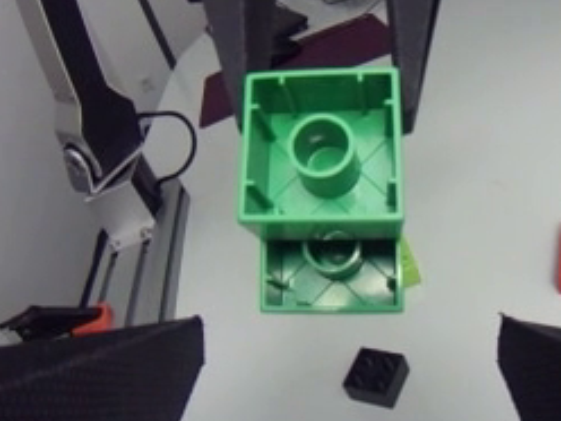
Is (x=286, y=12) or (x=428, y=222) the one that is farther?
(x=286, y=12)

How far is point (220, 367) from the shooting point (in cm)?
39.1

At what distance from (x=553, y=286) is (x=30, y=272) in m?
1.80

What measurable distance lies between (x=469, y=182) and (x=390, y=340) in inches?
7.10

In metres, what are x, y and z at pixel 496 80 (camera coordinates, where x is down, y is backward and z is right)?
(-0.160, -0.574, 0.260)

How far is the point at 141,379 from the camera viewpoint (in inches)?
3.40

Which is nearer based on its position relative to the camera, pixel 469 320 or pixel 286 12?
pixel 469 320

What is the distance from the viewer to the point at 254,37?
0.386ft

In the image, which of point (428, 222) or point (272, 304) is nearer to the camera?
point (272, 304)

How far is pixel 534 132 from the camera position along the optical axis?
46.4 centimetres

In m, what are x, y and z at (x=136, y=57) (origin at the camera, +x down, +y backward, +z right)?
(-0.875, -2.843, -0.858)

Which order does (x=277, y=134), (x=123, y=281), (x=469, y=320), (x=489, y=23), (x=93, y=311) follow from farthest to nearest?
(x=489, y=23) → (x=123, y=281) → (x=93, y=311) → (x=469, y=320) → (x=277, y=134)

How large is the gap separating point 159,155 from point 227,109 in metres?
0.13

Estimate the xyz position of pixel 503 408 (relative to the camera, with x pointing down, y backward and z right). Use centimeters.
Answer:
(12.0, -27.1, 12.9)

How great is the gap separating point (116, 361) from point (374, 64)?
725 mm

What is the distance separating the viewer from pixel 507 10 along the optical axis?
740 millimetres

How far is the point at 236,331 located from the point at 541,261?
247 millimetres

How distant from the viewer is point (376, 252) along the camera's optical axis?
103 millimetres

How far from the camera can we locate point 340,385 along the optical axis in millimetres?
335

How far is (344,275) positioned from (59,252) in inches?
79.67

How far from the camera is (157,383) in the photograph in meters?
0.09

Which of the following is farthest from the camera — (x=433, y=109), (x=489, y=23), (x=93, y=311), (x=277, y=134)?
(x=489, y=23)

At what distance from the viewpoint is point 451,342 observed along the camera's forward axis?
0.33 meters
